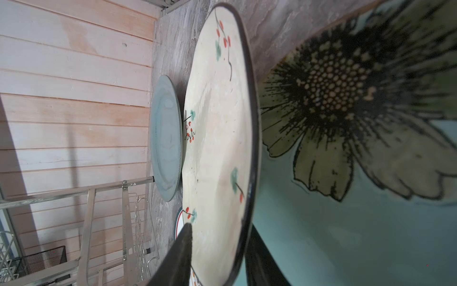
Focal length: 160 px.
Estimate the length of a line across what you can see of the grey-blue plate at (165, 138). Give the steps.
True span ≈ 21.3 cm
Opposite edges: (165, 75), (166, 201)
Span in pixels = √((166 − 165)² + (201 − 75)²) = 126 px
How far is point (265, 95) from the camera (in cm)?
9.9
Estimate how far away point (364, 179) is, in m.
0.071
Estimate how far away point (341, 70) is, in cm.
7.2
